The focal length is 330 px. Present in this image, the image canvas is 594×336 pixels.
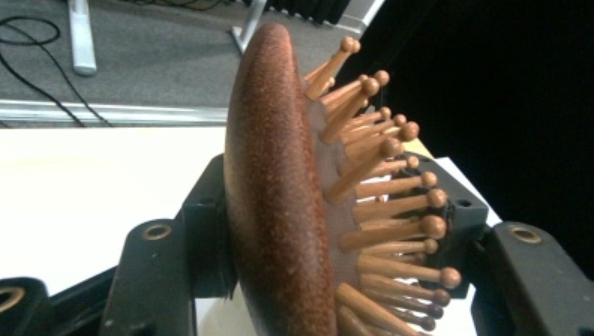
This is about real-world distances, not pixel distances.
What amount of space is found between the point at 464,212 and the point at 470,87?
4.351 ft

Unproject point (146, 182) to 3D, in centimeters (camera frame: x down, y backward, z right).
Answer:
(1.3, -28.4, -13.3)

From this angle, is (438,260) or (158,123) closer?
(438,260)

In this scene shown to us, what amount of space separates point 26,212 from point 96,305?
0.219 meters

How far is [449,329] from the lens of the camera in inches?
12.82

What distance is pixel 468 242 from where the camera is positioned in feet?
0.267

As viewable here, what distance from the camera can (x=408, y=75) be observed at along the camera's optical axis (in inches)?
57.08

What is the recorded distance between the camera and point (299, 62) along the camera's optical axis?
73.04 inches

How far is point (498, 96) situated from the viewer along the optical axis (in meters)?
1.130

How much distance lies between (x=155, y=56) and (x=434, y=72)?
1180 mm

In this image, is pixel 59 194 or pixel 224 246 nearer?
pixel 224 246

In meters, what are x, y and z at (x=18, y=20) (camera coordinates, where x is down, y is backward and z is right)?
(-0.547, -1.168, -1.029)

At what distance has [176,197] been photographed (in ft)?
0.929

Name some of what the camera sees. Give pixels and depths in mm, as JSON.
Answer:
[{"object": "wooden hairbrush", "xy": [287, 210], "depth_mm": 60}]

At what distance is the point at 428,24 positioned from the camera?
1.281m

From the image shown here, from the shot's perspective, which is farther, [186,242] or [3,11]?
[3,11]

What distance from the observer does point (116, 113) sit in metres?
1.098

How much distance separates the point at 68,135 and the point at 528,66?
49.48 inches
